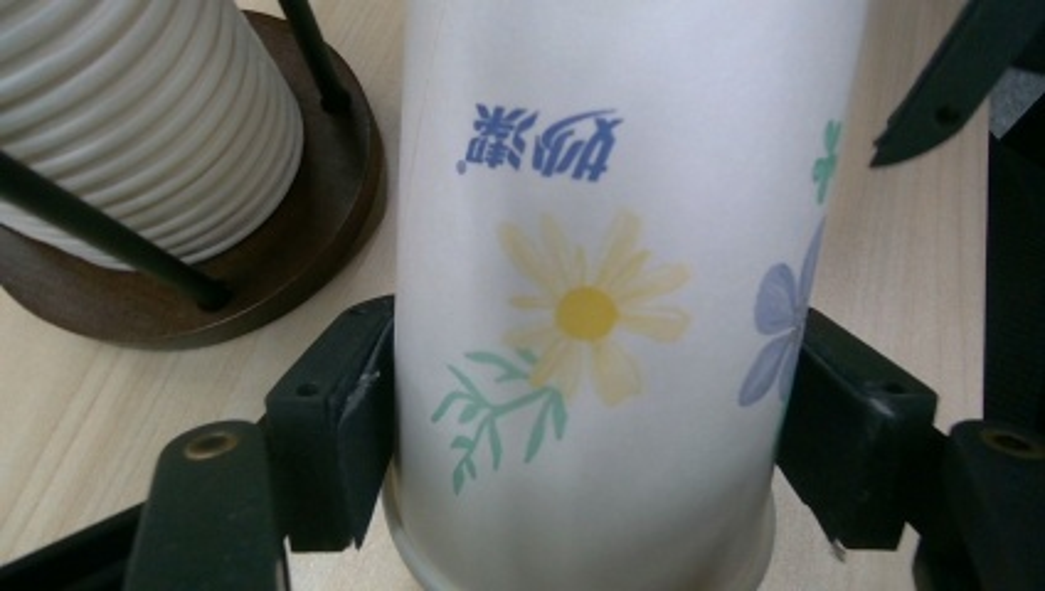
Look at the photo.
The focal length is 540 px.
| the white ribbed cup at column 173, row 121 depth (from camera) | 0.104 m. |
